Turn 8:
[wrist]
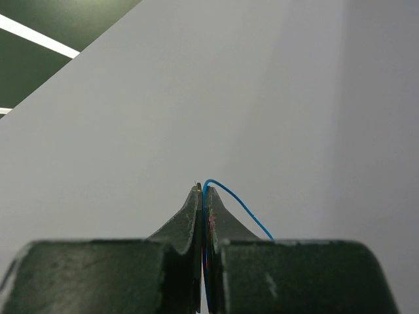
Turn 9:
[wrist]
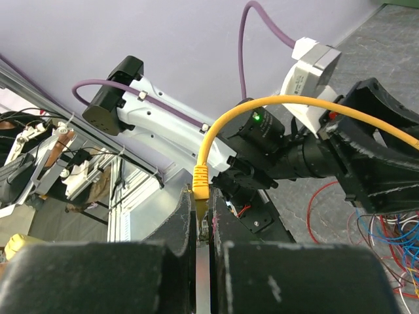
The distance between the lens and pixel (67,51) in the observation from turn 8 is 1.410 m.
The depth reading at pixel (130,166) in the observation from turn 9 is 1.125 m.
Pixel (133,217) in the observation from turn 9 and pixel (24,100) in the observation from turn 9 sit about 0.490 m from each other.
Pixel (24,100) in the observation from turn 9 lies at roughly 0.679 m from the camera.
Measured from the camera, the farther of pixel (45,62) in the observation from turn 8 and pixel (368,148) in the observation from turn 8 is pixel (45,62) in the observation from turn 8.
